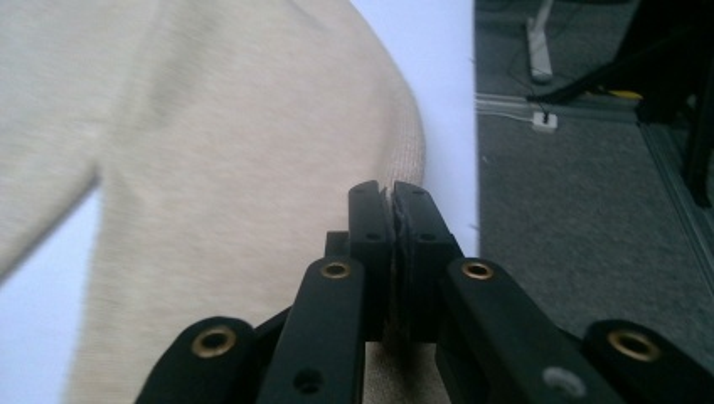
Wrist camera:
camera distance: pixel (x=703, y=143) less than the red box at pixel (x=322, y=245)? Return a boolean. No red box in view.
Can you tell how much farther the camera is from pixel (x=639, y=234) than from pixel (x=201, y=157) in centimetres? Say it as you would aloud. Eighty-three centimetres.
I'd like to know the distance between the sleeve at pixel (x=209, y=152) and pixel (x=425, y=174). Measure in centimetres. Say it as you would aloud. Ten centimetres.
